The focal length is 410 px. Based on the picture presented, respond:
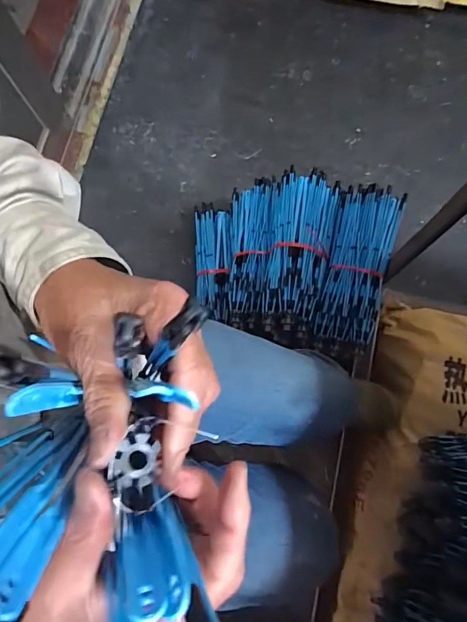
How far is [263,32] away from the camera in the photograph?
3.802ft

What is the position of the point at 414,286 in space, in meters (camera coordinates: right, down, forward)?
(0.453, -0.061, 1.023)

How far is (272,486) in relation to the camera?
1.486 feet

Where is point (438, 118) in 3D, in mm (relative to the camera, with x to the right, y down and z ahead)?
(550, -517, 1097)

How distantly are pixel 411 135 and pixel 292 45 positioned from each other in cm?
42.1

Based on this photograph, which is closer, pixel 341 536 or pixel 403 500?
pixel 403 500

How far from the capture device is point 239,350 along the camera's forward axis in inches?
17.59

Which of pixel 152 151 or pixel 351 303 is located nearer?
pixel 351 303

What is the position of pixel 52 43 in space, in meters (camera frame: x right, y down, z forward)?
(-0.496, -0.735, 1.124)

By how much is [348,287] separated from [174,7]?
1.04 meters

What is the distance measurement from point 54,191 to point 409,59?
4.111 feet

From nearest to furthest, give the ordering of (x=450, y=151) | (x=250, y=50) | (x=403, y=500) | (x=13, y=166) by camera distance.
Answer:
1. (x=13, y=166)
2. (x=403, y=500)
3. (x=450, y=151)
4. (x=250, y=50)

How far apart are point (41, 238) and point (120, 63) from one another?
1.18m

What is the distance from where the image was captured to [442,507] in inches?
24.27

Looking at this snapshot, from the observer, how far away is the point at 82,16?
1.15m

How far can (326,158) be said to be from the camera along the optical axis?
1.09 meters

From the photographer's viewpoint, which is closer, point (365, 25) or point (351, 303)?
point (351, 303)

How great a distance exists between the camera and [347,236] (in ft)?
2.48

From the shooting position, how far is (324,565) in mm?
408

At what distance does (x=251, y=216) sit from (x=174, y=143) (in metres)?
0.42

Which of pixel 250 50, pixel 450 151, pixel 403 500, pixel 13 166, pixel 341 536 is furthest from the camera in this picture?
pixel 250 50

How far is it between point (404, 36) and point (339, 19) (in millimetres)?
189

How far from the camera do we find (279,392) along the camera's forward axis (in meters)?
0.43
